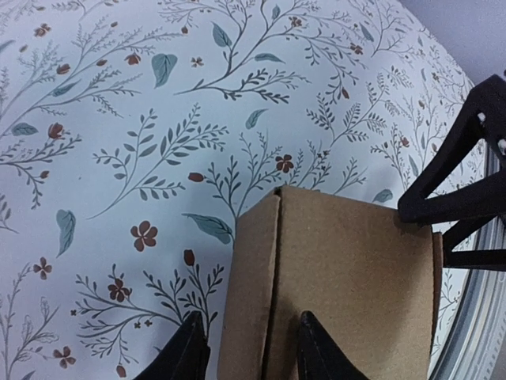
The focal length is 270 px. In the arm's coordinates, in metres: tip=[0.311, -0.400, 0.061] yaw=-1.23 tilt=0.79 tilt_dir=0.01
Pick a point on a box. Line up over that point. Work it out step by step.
Box: pixel (336, 257)
Spot straight below the gripper: (245, 321)
Offset right in the image ≈ 0.037 m
Offset up in the image ≈ 0.025 m
Image right, in the arm's axes = (cos(yaw), sin(yaw)) = (cos(-1.23), sin(-1.23)) = (0.334, -0.942)
Image up, in the arm's axes = (-sin(yaw), cos(yaw)) = (0.942, 0.334)
Move = offset right * image right + offset up * image up = 0.037 * (0.334, -0.942) + 0.025 * (0.942, 0.334) = (0.036, -0.027) m
Goal = tip + move = (0.311, -0.400) + (0.036, -0.027) = (0.347, -0.427) m
Length of the move = sqrt(0.036^2 + (-0.027)^2) = 0.045 m
Lined up before moving (within 0.02 m)? 0.045 >= 0.02, so no
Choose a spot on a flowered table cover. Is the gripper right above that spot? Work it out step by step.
Flowered table cover: pixel (153, 116)
Spot straight below the gripper: (245, 321)
Offset right in the image ≈ -0.049 m
Offset up in the image ≈ 0.116 m
Image right, in the arm's axes = (cos(yaw), sin(yaw)) = (cos(-1.23), sin(-1.23)) = (0.334, -0.942)
Image up, in the arm's axes = (-sin(yaw), cos(yaw)) = (0.942, 0.334)
Move = offset right * image right + offset up * image up = -0.049 * (0.334, -0.942) + 0.116 * (0.942, 0.334) = (0.093, 0.085) m
Goal = tip + move = (0.311, -0.400) + (0.093, 0.085) = (0.404, -0.315) m
Length of the move = sqrt(0.093^2 + 0.085^2) = 0.126 m
Lined up (within 0.02 m)? 0.126 >= 0.02, so no
